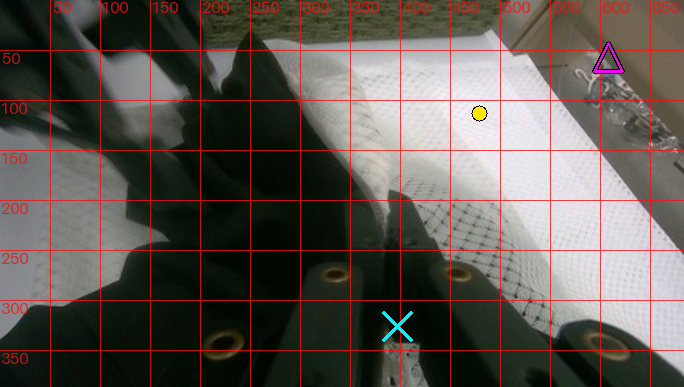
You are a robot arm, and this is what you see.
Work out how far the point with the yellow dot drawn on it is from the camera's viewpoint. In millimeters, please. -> 325 mm
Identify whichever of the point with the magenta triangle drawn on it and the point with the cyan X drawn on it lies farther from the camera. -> the point with the magenta triangle drawn on it
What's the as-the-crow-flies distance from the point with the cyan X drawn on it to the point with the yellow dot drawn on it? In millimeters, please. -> 292 mm
